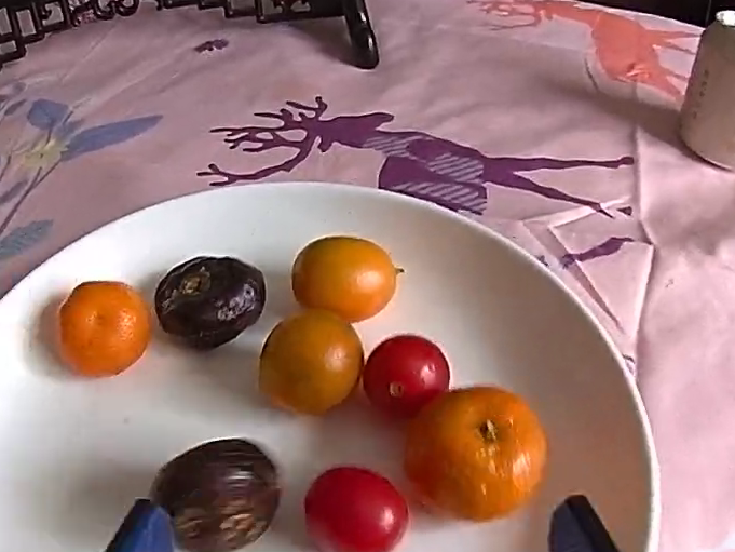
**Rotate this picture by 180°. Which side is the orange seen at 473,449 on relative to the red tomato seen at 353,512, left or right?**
left

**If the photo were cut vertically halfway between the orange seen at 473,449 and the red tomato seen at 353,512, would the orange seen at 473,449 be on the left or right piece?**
right

